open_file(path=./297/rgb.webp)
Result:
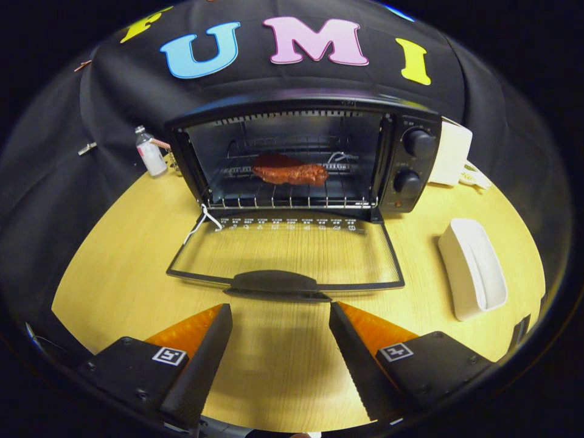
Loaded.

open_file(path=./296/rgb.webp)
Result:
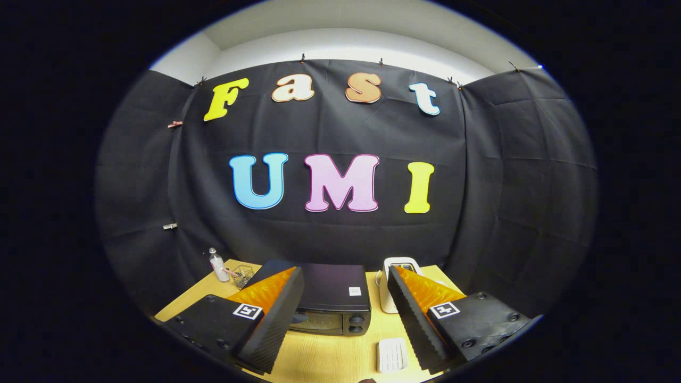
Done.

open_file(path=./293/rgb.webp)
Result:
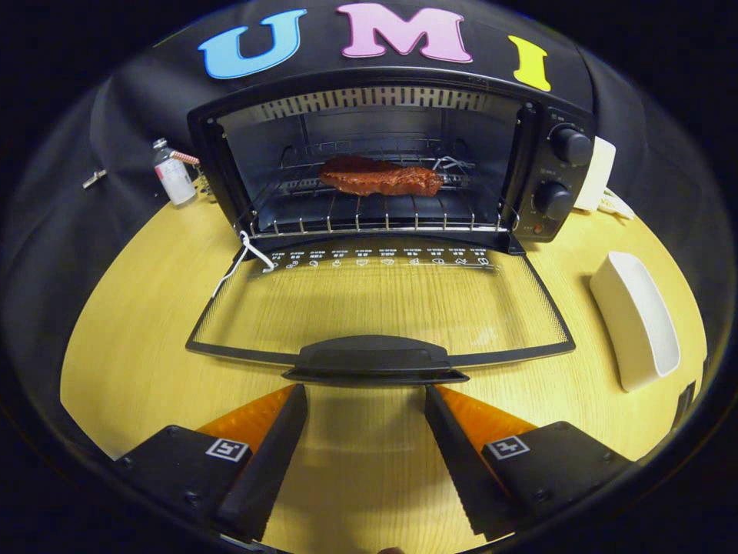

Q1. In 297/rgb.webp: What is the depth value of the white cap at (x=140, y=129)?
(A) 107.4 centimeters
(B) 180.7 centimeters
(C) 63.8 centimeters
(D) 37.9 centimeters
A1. (D) 37.9 centimeters

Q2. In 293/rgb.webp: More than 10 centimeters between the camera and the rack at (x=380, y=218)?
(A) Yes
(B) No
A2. (A) Yes

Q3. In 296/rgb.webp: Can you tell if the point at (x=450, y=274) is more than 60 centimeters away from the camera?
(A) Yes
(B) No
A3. (A) Yes

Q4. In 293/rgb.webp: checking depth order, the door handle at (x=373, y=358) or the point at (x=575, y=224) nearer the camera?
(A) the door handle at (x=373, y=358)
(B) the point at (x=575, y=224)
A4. (A) the door handle at (x=373, y=358)

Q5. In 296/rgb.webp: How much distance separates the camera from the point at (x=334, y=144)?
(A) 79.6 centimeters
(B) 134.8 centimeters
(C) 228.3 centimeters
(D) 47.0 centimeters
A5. (A) 79.6 centimeters

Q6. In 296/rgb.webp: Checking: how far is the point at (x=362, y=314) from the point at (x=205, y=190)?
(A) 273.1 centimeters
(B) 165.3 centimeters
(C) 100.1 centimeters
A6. (C) 100.1 centimeters

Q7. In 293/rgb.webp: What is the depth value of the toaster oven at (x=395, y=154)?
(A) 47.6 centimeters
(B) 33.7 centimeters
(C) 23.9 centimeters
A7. (B) 33.7 centimeters

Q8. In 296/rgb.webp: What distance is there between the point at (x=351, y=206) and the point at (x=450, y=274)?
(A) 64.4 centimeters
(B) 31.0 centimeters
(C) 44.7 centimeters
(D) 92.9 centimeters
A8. (D) 92.9 centimeters

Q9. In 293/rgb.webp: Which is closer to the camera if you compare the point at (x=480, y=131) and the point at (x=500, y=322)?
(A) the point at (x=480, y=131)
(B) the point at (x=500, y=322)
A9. (B) the point at (x=500, y=322)

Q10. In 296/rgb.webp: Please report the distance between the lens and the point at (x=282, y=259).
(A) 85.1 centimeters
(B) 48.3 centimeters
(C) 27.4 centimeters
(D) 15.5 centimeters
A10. (A) 85.1 centimeters

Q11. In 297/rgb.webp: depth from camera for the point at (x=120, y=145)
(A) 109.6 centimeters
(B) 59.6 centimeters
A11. (B) 59.6 centimeters

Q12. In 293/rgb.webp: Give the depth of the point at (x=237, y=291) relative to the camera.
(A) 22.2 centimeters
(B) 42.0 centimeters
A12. (A) 22.2 centimeters

